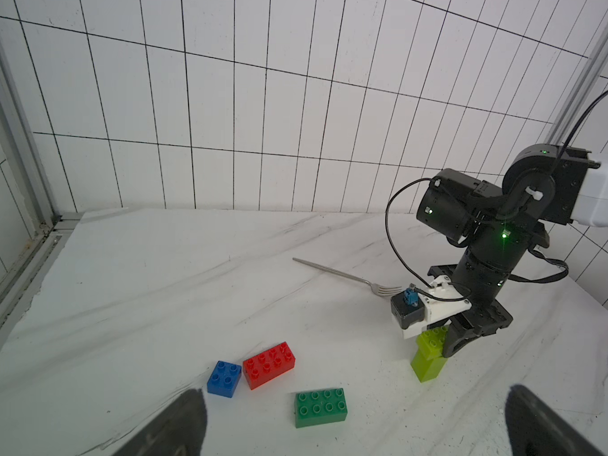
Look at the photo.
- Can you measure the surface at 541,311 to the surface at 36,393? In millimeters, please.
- 812 mm
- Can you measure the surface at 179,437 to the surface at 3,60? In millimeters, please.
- 665 mm
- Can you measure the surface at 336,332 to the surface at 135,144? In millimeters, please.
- 503 mm
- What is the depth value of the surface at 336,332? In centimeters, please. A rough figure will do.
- 48 cm
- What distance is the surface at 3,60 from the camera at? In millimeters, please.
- 526 mm
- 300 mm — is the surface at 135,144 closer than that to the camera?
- no
